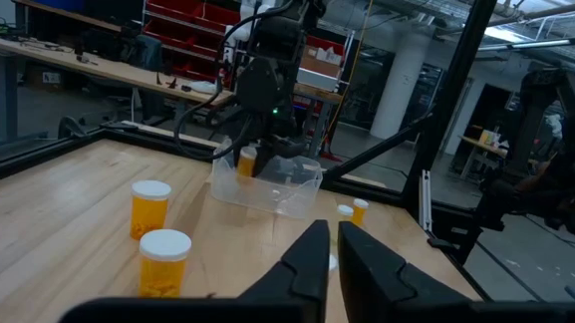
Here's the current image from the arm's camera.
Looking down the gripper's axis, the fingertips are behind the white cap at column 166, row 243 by 16.0 centimetres.
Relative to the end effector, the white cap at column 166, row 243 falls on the left.
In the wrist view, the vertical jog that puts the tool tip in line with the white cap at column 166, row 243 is 9.6 centimetres down.
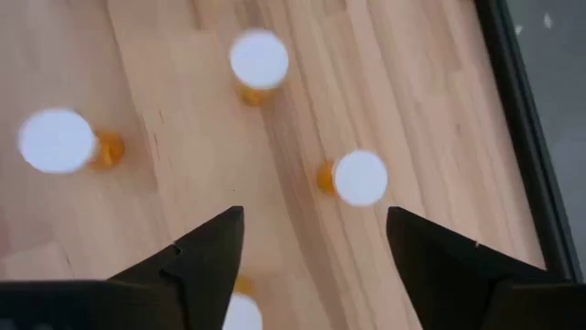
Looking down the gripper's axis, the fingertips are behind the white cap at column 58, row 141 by 9.8 centimetres.
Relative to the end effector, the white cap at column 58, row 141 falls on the left.
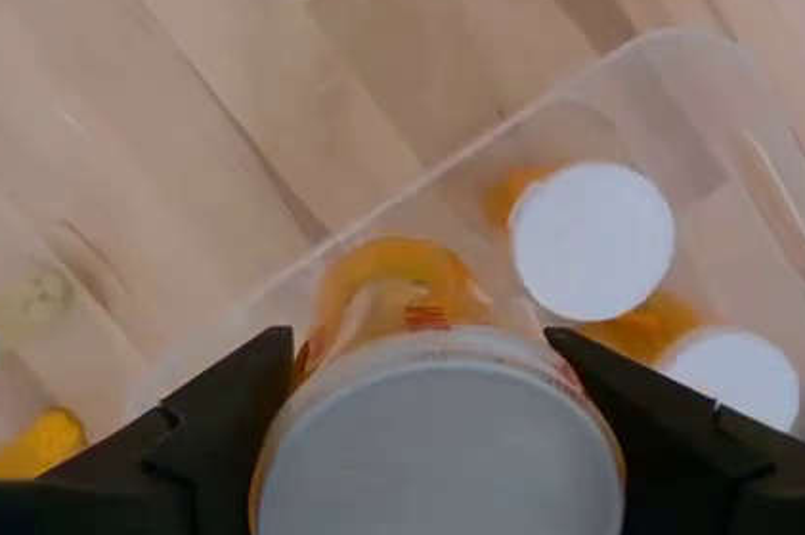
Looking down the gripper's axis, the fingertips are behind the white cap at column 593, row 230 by 6.8 centimetres.
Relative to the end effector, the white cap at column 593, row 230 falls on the right.
